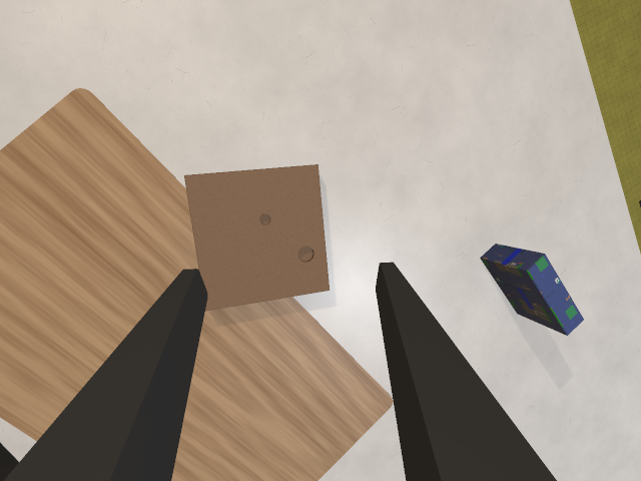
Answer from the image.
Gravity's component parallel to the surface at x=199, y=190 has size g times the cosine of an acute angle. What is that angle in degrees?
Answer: approximately 90°
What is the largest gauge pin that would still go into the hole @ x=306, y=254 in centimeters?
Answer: approximately 1.4cm
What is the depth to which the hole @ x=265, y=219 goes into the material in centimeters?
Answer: approximately 0.4cm
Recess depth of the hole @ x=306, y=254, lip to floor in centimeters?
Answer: approximately 0.5cm
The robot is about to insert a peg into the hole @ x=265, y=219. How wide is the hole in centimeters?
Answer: approximately 0.9cm
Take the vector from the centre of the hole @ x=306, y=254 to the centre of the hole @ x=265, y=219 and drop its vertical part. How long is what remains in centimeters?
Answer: approximately 4.4cm
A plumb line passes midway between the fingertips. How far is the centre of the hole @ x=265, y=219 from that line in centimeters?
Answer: approximately 1.2cm
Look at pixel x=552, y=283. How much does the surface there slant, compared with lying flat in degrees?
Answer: approximately 0°
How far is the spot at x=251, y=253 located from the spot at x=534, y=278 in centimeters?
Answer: approximately 23.5cm
